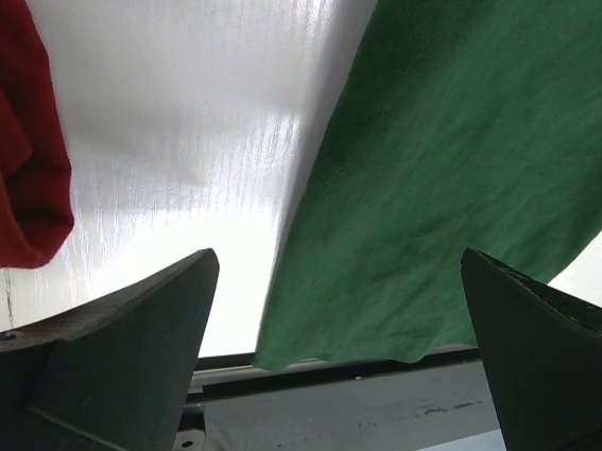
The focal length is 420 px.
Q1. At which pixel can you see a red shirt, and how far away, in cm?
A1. (27, 160), 12.1 cm

